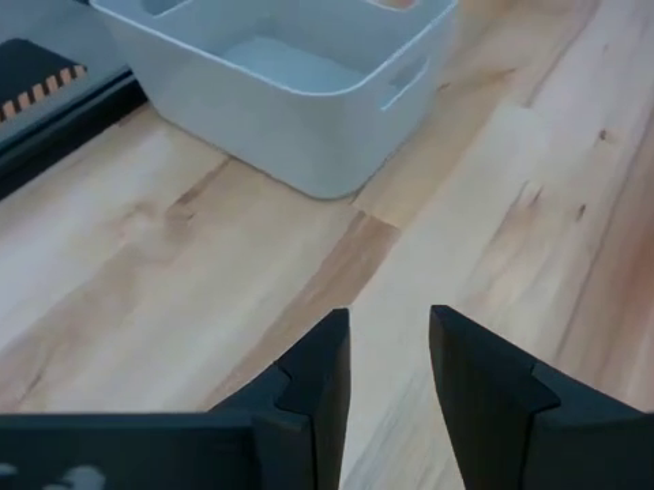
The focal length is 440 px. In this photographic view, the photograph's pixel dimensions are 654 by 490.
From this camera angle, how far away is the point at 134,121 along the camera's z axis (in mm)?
331

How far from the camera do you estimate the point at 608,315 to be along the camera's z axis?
21.8 centimetres

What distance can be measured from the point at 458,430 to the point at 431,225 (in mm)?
185

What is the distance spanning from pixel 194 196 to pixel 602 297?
0.243m

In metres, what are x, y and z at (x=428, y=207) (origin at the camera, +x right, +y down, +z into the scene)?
(0.062, -0.023, 0.267)

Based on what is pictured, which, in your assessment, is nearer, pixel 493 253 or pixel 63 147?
pixel 493 253

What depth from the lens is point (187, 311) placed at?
9.19 inches

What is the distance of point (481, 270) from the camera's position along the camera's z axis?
0.238m

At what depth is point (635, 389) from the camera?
195 millimetres

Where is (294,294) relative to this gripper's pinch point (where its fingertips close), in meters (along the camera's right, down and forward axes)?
(-0.032, 0.006, 0.127)

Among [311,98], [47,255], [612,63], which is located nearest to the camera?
[311,98]

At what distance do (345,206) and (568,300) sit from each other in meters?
0.135

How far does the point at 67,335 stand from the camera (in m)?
0.229

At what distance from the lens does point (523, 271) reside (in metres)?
0.236

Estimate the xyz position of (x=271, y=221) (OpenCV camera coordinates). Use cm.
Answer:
(-3.3, -1.4, 26.7)

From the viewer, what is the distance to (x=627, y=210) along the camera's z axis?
25.7cm

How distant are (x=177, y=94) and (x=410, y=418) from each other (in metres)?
0.235

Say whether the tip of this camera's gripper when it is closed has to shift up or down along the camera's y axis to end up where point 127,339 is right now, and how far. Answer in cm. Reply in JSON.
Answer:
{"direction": "down", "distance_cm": 2.8}

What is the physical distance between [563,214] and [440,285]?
0.094 m

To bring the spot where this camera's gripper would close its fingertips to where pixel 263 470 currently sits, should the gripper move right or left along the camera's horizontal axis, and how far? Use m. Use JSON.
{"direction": "left", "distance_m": 0.021}

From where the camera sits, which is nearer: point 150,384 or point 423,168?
point 150,384

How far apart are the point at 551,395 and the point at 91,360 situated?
0.220 meters

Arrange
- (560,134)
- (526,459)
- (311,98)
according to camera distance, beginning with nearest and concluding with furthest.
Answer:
(526,459)
(311,98)
(560,134)

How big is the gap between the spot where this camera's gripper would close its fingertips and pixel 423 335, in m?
0.116

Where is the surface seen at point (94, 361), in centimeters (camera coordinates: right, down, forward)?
(-11.4, 5.7, 22.0)

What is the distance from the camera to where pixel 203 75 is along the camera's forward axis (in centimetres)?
24.5
